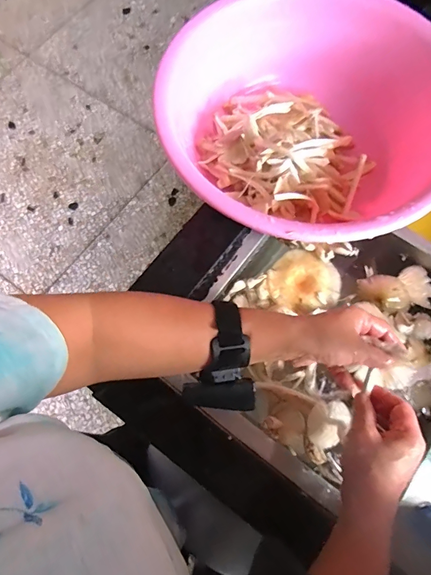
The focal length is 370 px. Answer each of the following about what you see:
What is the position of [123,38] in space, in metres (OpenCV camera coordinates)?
(-0.417, -1.122, 1.715)

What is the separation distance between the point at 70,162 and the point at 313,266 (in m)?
1.282

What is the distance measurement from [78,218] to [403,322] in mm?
1220

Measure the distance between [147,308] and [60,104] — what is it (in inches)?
64.46

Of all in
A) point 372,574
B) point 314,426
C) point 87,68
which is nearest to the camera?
point 372,574

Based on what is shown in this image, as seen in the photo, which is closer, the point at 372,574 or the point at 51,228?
the point at 372,574

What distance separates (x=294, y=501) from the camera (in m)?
0.414

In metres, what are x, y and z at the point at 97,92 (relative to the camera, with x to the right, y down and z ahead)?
(-0.505, -0.827, 1.611)

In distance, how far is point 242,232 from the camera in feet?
1.686

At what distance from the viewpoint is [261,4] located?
51.0cm

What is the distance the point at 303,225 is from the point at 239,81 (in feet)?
0.993

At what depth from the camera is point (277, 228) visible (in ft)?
1.266

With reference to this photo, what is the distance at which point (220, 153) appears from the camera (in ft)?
1.628

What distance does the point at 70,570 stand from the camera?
0.167m

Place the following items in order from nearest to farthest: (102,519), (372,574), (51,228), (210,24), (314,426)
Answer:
(102,519) < (372,574) < (314,426) < (210,24) < (51,228)

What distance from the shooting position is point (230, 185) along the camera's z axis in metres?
0.504

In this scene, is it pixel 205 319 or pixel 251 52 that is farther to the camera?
pixel 251 52

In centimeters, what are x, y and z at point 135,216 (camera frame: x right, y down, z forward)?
(-30.0, -26.5, 140.7)

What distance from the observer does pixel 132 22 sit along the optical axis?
5.626ft

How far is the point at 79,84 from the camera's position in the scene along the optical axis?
65.38 inches

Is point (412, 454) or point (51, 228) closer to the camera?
point (412, 454)

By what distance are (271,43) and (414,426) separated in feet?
1.719

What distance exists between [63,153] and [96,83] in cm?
41.3
